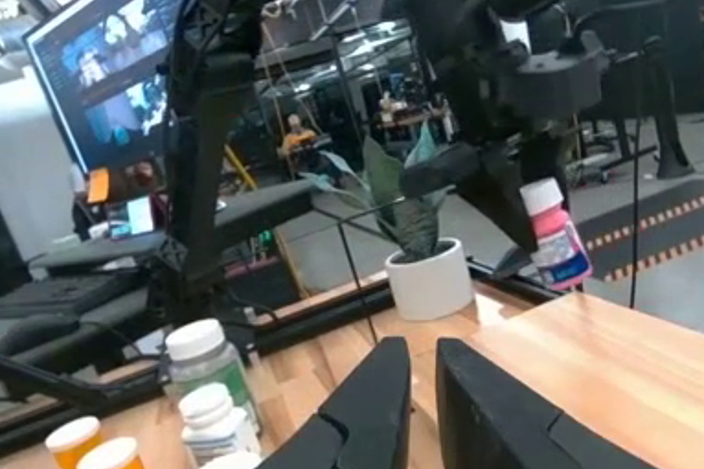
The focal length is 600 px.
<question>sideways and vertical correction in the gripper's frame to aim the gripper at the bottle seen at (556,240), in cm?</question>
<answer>right 12.7 and down 8.9</answer>
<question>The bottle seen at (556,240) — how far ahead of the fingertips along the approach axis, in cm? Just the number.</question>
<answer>32.4</answer>
